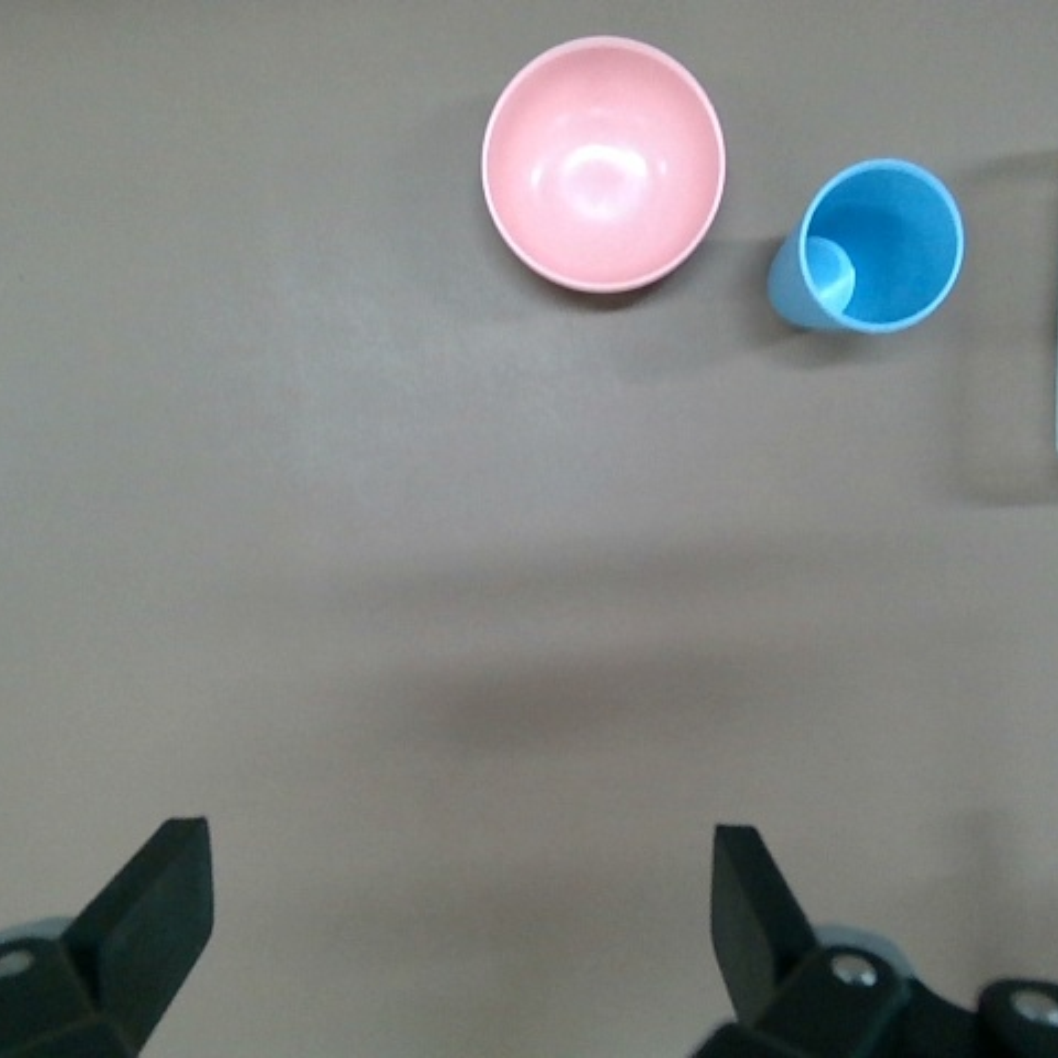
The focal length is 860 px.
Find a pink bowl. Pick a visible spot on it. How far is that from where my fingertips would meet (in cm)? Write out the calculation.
Where the fingertips would meet: pixel (469, 843), depth ≈ 16.4 cm
Pink bowl: pixel (605, 148), depth ≈ 50.3 cm
Ahead = object depth − fingertip depth = 50.3 − 16.4 = 33.9 cm
Right of the fingertips ≈ 5.8 cm
Down from the fingertips ≈ -28.7 cm
Straight-line distance = √(ahead² + right² + down²) = √(33.9² + 5.8² + (-28.7)²) = 44.8 cm
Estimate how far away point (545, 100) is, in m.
0.484
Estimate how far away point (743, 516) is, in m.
0.545
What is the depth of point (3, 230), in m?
0.523
